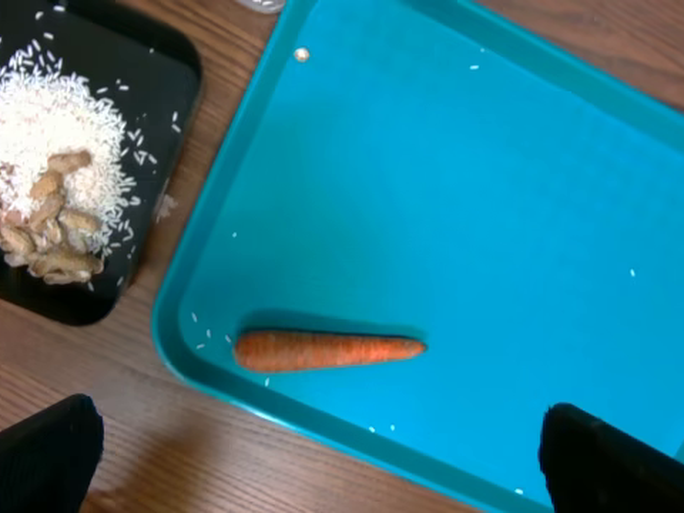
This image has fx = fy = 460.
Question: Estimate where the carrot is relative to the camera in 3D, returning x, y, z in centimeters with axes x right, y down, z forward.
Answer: (-3.3, 6.1, 30.2)

